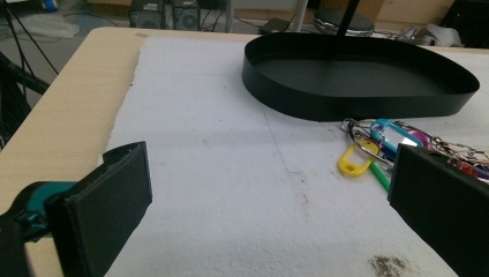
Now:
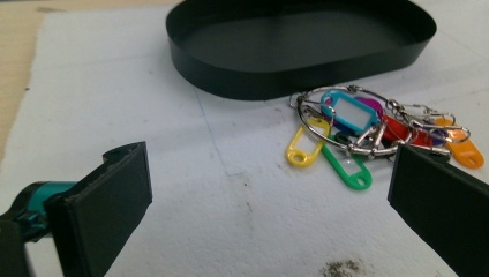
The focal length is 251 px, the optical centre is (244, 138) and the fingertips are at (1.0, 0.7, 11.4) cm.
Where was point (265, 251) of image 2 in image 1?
[319, 234]
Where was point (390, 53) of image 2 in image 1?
[432, 99]
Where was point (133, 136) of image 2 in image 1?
[210, 130]
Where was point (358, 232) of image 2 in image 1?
[403, 237]
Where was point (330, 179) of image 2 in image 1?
[377, 190]
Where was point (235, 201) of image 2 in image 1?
[294, 192]
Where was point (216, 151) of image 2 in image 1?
[277, 152]
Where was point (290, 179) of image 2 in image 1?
[341, 184]
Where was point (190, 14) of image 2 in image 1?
[261, 48]
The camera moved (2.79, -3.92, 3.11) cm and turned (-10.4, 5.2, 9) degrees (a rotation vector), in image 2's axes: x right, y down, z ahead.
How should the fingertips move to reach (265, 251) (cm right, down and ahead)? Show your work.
In image 1: (319, 234)
Lens distortion: small
Corrected for the turn = (319, 234) rotated by (10.4, -5.2, -9) degrees = (302, 173)
Shift in y = 173 - 251 = -78 px
Pixels from centre = 173 - 138 = 35 px
Depth = (focal length · move down - pixels from centre · move ahead) / shift = (251 · (-3.92) - 35 · 3.11) / (-78) = (-983.92 - 108.85) / (-78) = -1092.77 / (-78) = 14.0 cm
Right of the camera = (x - centre x) · depth / focal length = (265 - 244) · 14.0 / 251 = 1.2 cm
Down from the camera = (y - centre y) · depth / focal length = (251 - 138) · 14.0 / 251 = 6.3 cm
From the fingertips = (right, down, depth) - fingertips = (1.2, 6.3, 14.0) - (1.0, 0.7, 11.4) = (0.2, 5.6, 2.6) cm
Would closing now pinch that exact spot? no
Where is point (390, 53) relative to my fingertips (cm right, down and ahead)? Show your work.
In image 1: (432, 99)
Lens distortion: small
Corrected for the turn = (432, 99) rotated by (10.4, -5.2, -9) degrees = (396, 27)
Shift in y = 27 - 53 = -26 px
Pixels from centre = 27 - 138 = -111 px
Depth = (focal length · move down - pixels from centre · move ahead) / shift = (251 · (-3.92) - (-111) · 3.11) / (-26) = (-983.92 - (-345.21)) / (-26) = -638.71 / (-26) = 24.6 cm
Right of the camera = (x - centre x) · depth / focal length = (390 - 244) · 24.6 / 251 = 14.3 cm
Down from the camera = (y - centre y) · depth / focal length = (53 - 138) · 24.6 / 251 = -8.3 cm
From the fingertips = (right, down, depth) - fingertips = (14.3, -8.3, 24.6) - (1.0, 0.7, 11.4) = (13.3, -9.0, 13.2) cm
Would closing now pinch that exact spot? no
